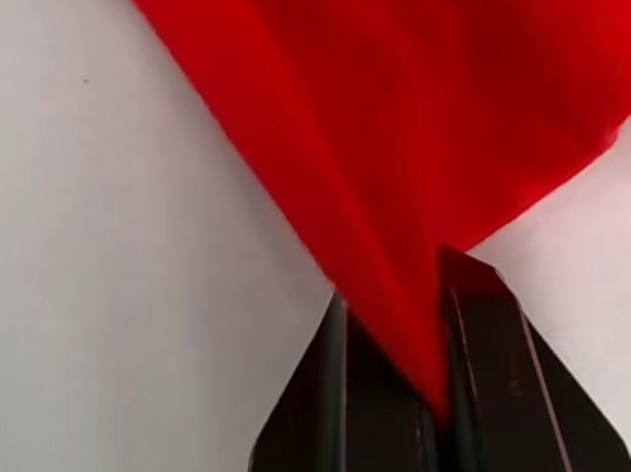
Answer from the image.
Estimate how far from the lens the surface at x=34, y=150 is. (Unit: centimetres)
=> Depth: 12.9 centimetres.
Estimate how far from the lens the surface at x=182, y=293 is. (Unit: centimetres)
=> Depth: 11.5 centimetres.
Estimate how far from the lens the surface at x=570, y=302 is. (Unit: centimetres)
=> Depth: 10.1 centimetres.
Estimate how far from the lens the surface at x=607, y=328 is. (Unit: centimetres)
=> Depth: 10.0 centimetres.
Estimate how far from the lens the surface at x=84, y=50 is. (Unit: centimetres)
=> Depth: 12.8 centimetres.
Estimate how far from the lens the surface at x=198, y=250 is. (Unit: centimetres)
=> Depth: 11.6 centimetres.
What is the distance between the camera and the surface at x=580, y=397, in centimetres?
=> The surface at x=580, y=397 sits about 6.3 centimetres away.
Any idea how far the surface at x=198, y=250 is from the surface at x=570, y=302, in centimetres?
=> 5.7 centimetres
